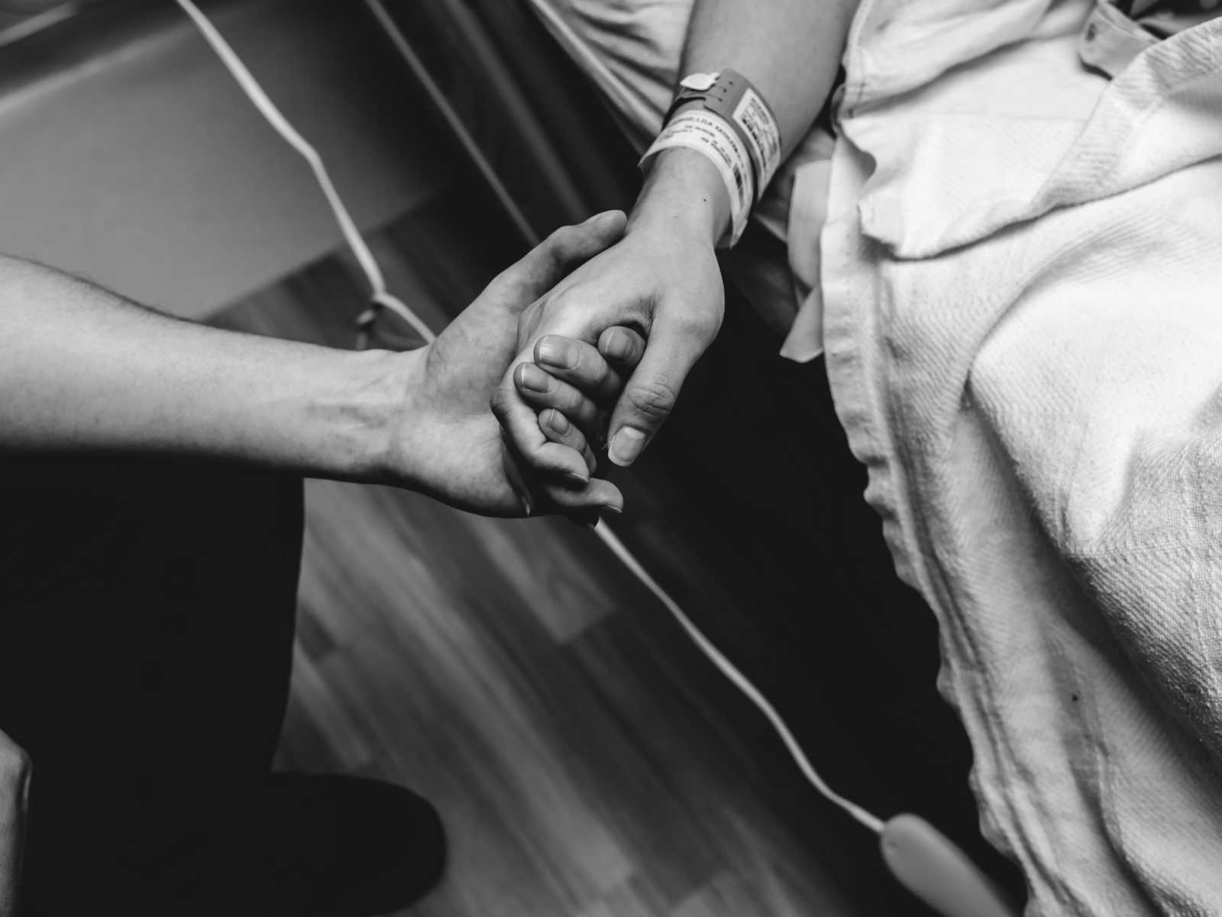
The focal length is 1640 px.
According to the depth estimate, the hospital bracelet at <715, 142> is 0.73 meters from the camera.
